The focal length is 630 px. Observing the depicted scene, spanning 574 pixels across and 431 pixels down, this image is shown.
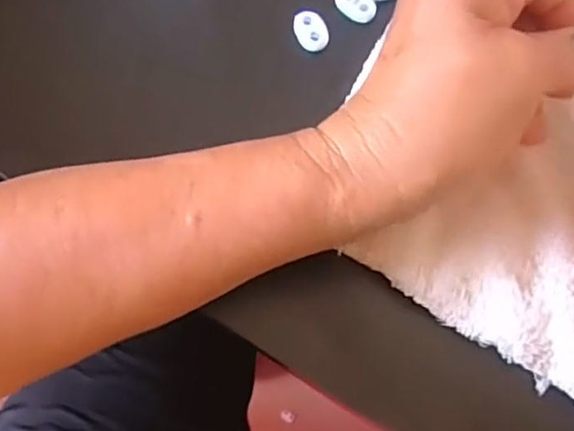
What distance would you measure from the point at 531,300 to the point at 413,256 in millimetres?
47

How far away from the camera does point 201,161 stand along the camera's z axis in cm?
23.2

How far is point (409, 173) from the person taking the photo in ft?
0.72

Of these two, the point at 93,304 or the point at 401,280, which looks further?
the point at 401,280

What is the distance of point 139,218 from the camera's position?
0.22m

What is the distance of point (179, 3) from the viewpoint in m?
0.34

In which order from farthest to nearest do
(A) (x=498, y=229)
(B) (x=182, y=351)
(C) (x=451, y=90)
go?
(B) (x=182, y=351), (A) (x=498, y=229), (C) (x=451, y=90)

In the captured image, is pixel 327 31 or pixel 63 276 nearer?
pixel 63 276

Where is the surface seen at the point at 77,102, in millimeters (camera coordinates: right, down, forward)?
(-118, -63, 338)

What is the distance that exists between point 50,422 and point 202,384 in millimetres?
121

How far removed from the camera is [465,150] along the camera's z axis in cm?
21.8

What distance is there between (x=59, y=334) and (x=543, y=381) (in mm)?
195

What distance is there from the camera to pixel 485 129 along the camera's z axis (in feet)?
0.71

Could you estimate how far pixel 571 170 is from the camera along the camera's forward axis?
0.30 meters

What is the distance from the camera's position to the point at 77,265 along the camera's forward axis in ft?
0.73

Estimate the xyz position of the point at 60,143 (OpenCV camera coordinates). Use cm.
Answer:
(-12.6, -4.0, 33.7)

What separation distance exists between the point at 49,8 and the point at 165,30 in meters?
0.07

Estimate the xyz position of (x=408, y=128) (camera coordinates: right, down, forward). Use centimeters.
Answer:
(4.1, -3.0, 22.0)

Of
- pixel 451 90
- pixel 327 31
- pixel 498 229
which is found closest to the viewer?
pixel 451 90

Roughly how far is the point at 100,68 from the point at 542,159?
0.751 ft

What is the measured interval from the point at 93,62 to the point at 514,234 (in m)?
0.23

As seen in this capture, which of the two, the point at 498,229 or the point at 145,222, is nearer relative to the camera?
the point at 145,222

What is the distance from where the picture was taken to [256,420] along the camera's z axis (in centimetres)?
99.3
